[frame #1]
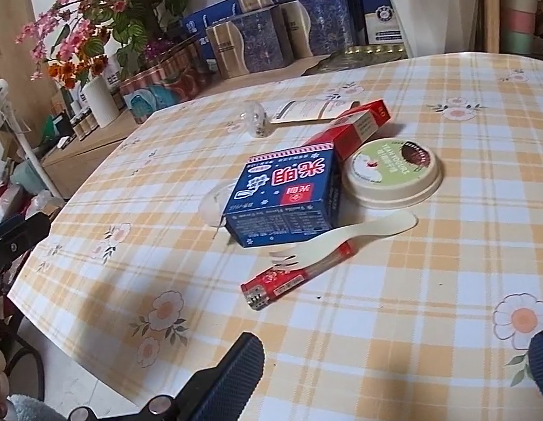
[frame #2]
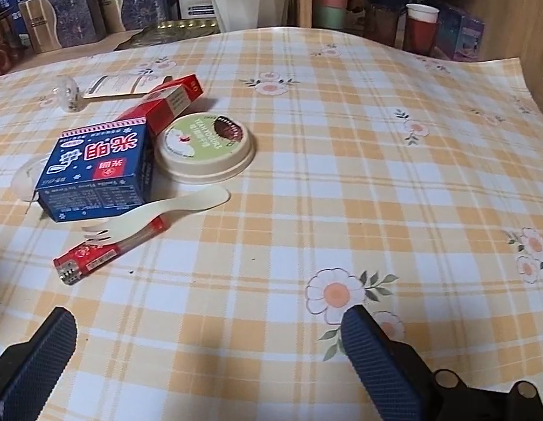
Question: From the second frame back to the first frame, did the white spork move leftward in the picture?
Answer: no

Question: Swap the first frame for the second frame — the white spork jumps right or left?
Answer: left

